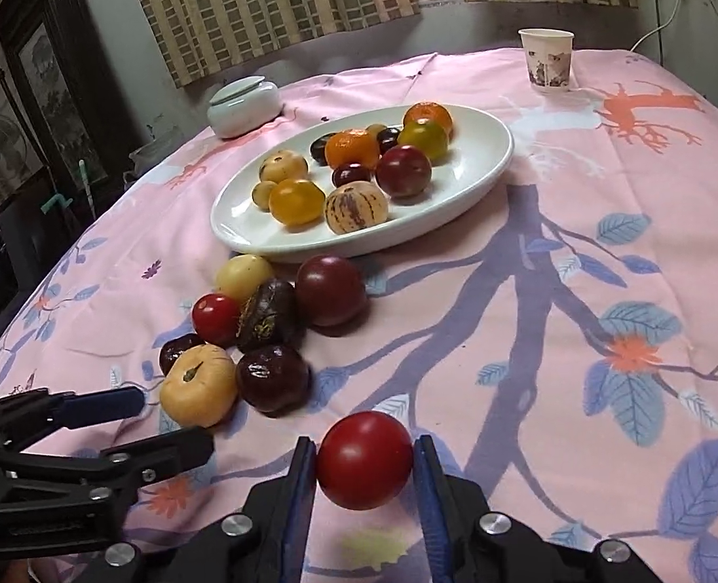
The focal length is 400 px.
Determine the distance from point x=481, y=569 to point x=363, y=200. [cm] ~21.9 cm
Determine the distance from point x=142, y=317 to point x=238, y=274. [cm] ~12.5 cm
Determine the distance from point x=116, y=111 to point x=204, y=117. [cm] ~45.8 cm
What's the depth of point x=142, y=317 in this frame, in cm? Approximately 30.1 cm.
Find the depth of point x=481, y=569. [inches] Roughly 2.4 in.
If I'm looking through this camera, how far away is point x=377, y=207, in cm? About 25.4 cm from the camera.
